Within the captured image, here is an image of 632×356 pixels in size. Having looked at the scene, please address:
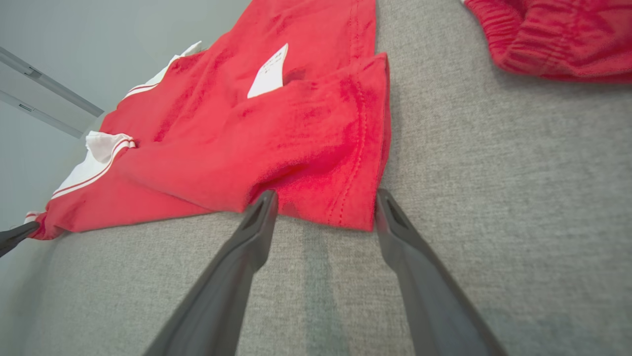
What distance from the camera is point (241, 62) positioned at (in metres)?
0.203

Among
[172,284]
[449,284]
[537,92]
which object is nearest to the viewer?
[449,284]

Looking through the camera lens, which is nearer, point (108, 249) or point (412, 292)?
point (412, 292)

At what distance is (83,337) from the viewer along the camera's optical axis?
177 millimetres

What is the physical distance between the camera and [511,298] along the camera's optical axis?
0.077 m

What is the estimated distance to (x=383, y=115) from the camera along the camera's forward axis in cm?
11.2

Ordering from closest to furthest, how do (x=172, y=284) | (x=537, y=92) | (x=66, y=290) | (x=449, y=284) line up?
(x=449, y=284)
(x=537, y=92)
(x=172, y=284)
(x=66, y=290)

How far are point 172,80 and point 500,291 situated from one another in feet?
1.110

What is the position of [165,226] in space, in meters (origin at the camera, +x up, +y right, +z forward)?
(-0.036, -0.108, 0.174)

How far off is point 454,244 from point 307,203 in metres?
0.063

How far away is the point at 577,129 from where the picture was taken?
0.085 metres

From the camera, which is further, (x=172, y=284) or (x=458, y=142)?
(x=172, y=284)

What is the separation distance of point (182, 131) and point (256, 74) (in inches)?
3.33

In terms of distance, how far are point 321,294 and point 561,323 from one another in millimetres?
80

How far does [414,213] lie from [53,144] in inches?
42.11

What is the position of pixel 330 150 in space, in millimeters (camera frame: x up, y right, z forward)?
(12, 7, 114)

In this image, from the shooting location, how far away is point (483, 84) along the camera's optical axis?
0.354ft

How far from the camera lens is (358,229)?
108mm

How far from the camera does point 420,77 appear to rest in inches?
4.91

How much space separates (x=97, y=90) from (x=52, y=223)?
709mm

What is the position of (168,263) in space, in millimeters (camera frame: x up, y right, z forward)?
(-57, -96, 157)

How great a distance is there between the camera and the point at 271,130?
131 mm

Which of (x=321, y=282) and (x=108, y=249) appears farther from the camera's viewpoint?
(x=108, y=249)
